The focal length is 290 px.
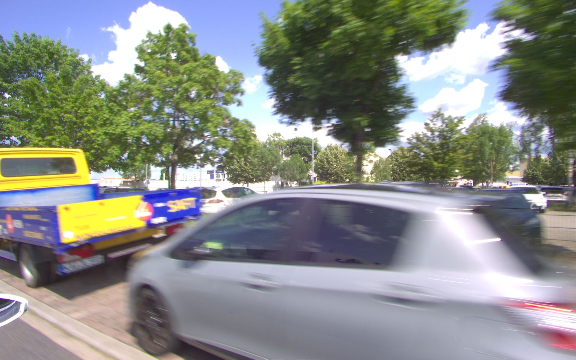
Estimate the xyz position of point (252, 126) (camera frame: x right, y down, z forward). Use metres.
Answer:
(-1.63, -2.55, 13.34)

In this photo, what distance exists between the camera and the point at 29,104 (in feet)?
57.8

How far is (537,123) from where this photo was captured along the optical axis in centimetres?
1874

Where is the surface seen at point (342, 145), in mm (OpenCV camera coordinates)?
(1562, -1128, 8515)

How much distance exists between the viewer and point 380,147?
878cm

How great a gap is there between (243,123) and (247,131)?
0.45 metres

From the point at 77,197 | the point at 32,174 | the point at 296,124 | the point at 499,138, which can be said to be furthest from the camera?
the point at 499,138

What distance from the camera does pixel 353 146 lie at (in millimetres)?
8939

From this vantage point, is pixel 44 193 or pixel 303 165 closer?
pixel 44 193

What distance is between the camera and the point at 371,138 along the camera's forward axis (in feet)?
28.3

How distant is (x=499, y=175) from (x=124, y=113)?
4033cm

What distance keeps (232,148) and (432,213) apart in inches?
468

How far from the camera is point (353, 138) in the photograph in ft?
30.2

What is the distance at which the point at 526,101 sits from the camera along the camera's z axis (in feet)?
17.5

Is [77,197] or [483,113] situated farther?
[483,113]

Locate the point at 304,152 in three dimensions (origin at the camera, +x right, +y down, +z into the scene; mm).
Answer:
(3143, -6007, 55567)

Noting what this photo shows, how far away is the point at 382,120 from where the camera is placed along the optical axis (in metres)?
8.35

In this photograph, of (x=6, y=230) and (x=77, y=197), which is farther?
(x=77, y=197)

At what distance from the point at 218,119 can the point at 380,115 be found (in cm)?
598

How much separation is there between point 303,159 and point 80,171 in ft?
172

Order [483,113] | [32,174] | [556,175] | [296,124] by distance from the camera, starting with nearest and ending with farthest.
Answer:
[32,174], [296,124], [483,113], [556,175]

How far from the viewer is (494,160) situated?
36231 millimetres

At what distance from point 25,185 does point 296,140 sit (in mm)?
50200
